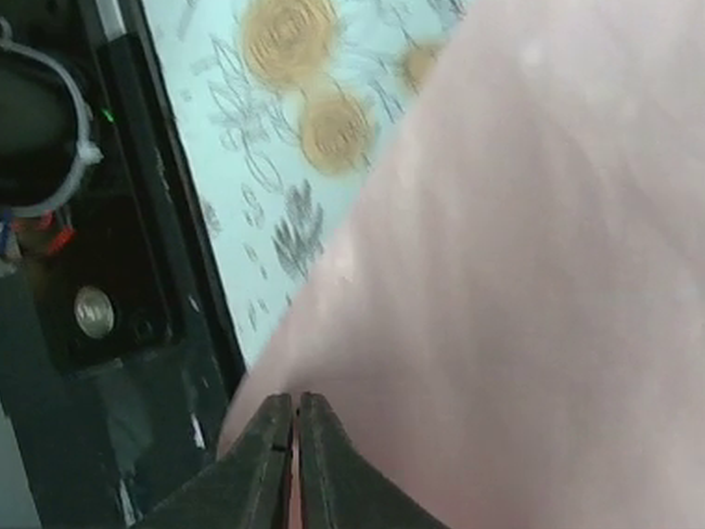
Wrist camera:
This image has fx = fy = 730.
Of point (674, 524) and point (21, 318), the lower depth value goes to point (674, 524).
Measured from the camera, point (362, 433) is 25.4 centimetres away.
From point (84, 186) to point (10, 251) it is 5.9 centimetres.
Along the camera's viewing axis, the pink paper at (633, 234) is 23.2 centimetres out.
